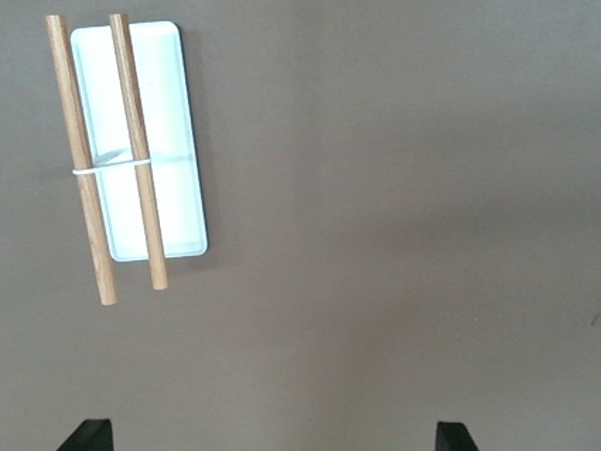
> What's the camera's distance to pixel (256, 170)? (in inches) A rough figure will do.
23 in.
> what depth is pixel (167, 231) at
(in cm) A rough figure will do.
60 cm.
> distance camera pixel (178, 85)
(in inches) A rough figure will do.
22 in.
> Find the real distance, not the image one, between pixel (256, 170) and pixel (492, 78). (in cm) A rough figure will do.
26 cm.
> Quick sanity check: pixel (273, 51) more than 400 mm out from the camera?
Yep.
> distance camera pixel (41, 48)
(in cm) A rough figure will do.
56 cm.
